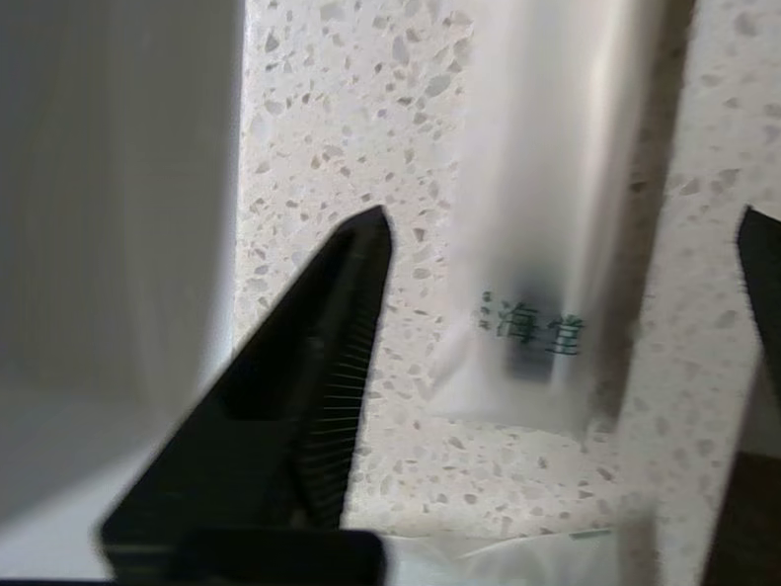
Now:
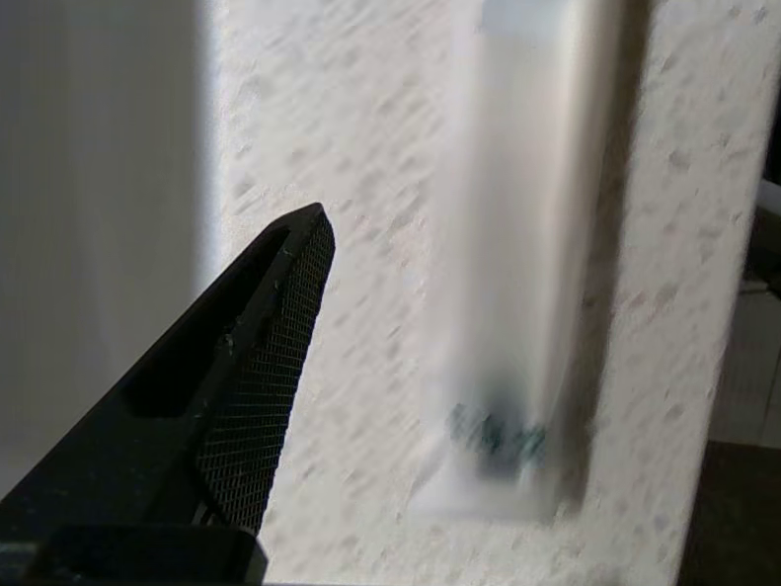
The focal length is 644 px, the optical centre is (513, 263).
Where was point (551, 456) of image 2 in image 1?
[586, 358]
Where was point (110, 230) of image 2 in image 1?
[142, 157]
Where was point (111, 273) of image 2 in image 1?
[140, 201]
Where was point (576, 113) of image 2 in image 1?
out of view
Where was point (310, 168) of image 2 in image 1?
[345, 27]
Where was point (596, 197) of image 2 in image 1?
[653, 60]
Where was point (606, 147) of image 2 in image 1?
[666, 8]
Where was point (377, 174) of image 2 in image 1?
[416, 35]
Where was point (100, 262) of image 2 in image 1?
[130, 189]
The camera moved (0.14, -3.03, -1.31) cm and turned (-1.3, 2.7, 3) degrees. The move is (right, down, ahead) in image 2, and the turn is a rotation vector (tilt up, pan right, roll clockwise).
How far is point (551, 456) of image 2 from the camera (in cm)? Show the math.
Same point in image 1: (586, 358)
Lens distortion: small
With the camera's turn undone = (586, 358) rotated by (1.3, -2.7, -3) degrees = (560, 340)
Shift in y = 340 - 456 = -116 px
Pixels from centre = 340 - 263 = 77 px
Depth = (focal length · move down - pixels from centre · move ahead) / shift = (644 · (-3.03) - 77 · (-1.31)) / (-116) = (-1951.32 - (-100.87)) / (-116) = -1850.45 / (-116) = 16.0 cm
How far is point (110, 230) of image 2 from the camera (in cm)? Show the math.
Same point in image 1: (142, 157)
Lens distortion: small
With the camera's turn undone = (142, 157) rotated by (1.3, -2.7, -3) degrees = (93, 160)
Shift in y = 160 - 230 = -70 px
Pixels from centre = 160 - 263 = -103 px
Depth = (focal length · move down - pixels from centre · move ahead) / shift = (644 · (-3.03) - (-103) · (-1.31)) / (-70) = (-1951.32 - 134.93) / (-70) = -2086.25 / (-70) = 29.8 cm
